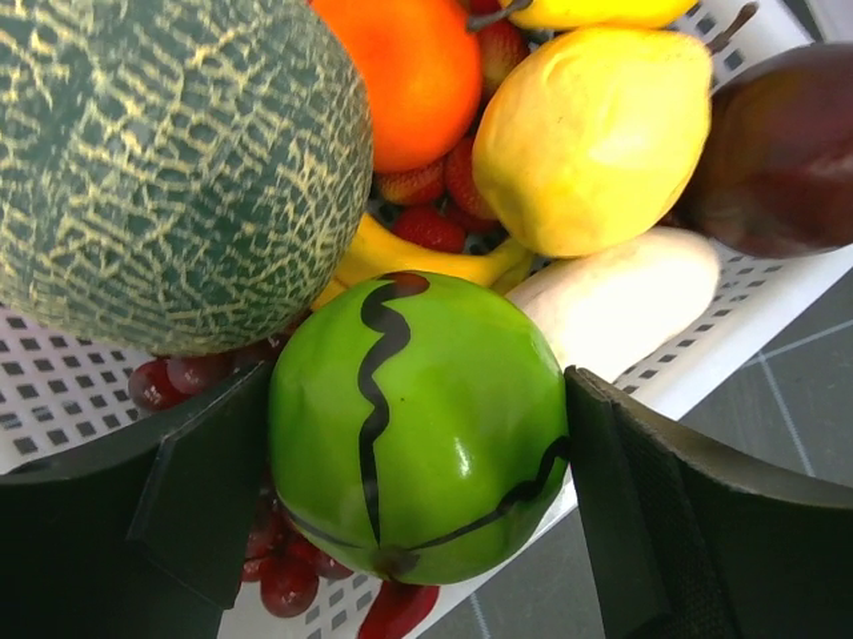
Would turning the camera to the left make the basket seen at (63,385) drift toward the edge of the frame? No.
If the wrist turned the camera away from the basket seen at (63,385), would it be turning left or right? Right.
